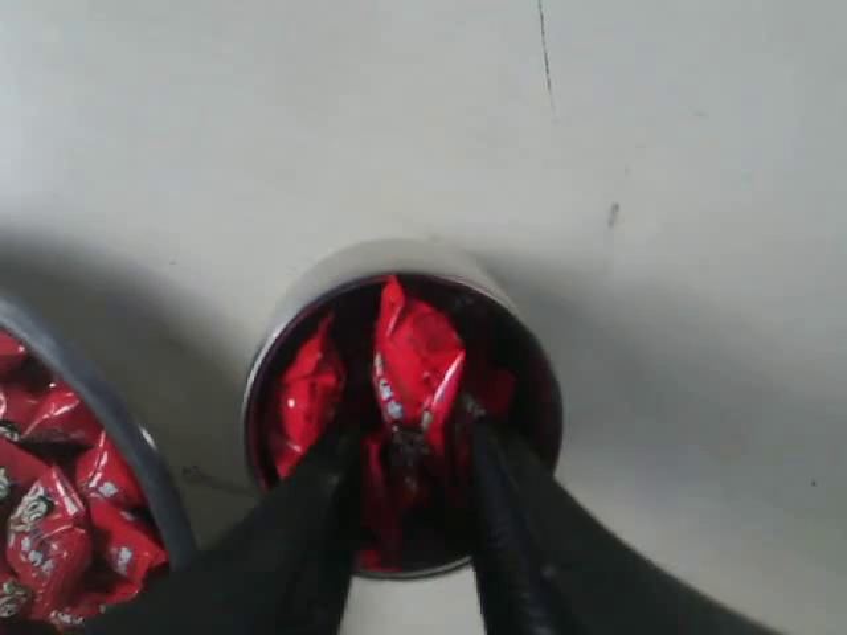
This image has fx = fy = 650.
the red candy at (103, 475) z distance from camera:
8 inches.
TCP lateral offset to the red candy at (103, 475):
Left: 4 inches.
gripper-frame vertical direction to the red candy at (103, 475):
Down.
